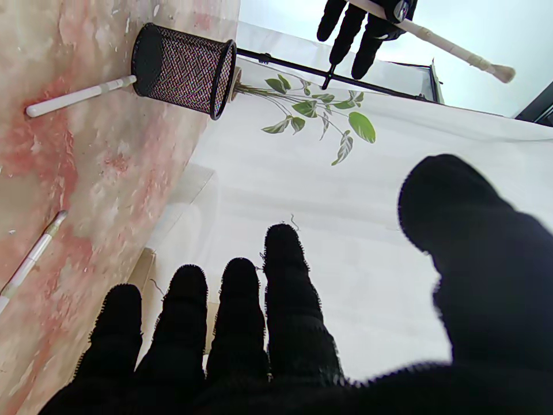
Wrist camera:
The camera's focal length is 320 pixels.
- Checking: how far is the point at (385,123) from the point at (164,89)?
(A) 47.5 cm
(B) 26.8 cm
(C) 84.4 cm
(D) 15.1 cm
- (C)
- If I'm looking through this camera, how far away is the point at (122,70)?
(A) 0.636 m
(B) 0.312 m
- (B)
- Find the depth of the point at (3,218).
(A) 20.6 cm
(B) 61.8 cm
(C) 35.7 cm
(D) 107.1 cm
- (A)
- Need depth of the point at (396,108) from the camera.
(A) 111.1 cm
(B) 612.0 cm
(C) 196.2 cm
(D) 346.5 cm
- (A)
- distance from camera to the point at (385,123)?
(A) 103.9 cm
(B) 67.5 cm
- (A)
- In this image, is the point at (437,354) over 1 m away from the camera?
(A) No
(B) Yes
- (A)
